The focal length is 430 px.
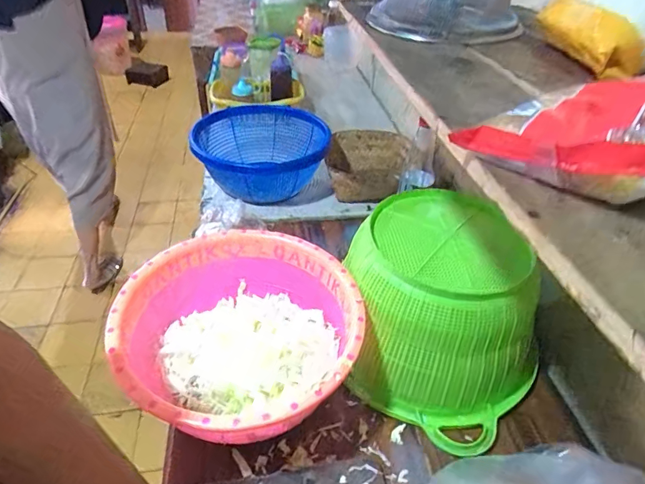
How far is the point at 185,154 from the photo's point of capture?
2.45 m

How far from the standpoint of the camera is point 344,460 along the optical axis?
55.0 cm

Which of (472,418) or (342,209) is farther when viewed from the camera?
(342,209)

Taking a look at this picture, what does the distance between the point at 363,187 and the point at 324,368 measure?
478mm

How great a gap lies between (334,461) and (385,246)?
11.59 inches

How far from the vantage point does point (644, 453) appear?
1.661 feet

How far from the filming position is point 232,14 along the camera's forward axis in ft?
7.87

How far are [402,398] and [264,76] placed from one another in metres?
1.06

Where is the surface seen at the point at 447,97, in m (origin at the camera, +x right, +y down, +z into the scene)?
(0.122, -0.141, 0.414)

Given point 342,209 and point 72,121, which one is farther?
point 72,121

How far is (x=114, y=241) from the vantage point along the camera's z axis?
76.91 inches

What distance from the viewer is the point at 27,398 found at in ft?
1.08

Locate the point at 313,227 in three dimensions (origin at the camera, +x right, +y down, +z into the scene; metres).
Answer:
(-0.020, -0.032, 0.934)

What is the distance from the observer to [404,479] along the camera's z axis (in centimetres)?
54.8

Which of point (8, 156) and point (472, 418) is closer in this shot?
point (472, 418)

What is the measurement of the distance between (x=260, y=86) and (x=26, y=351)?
44.99 inches

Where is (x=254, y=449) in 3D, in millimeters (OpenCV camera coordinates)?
(-92, 283, 578)

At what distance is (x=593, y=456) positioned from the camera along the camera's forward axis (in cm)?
46.9

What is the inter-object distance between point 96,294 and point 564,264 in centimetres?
182.5

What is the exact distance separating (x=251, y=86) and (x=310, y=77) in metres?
0.29

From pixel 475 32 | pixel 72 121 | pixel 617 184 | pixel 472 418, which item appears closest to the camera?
pixel 617 184

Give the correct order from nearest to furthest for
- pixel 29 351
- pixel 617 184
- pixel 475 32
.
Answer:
pixel 617 184 → pixel 29 351 → pixel 475 32

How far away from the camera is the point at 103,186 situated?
1437 mm
